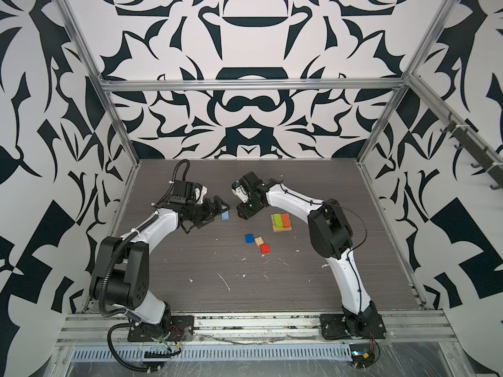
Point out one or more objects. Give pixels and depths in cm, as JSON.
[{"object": "lime green wood block", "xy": [277, 217], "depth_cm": 99.2}, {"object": "dark blue wood cube", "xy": [250, 238], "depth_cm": 94.3}, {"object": "small natural wood cube", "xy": [259, 240], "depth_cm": 93.5}]
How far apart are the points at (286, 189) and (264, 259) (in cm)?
33.1
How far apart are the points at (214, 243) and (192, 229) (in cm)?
18.6
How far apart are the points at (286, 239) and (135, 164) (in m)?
0.88
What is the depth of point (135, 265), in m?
0.46
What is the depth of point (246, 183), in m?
0.84
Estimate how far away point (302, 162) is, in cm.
124.8
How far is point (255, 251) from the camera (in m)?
0.92
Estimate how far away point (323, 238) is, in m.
0.57
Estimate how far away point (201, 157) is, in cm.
127.1
